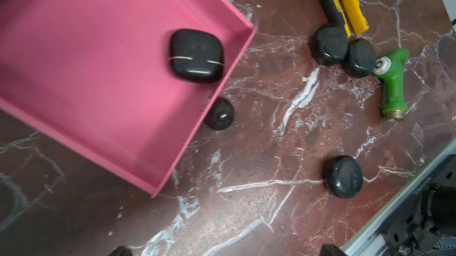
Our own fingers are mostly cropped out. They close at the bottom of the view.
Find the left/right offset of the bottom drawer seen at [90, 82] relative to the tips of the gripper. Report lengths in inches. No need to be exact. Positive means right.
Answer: -5
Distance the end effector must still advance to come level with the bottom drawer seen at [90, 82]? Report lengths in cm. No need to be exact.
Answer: 11
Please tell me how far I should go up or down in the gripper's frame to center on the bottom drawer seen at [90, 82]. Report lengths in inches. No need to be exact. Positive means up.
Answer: 2
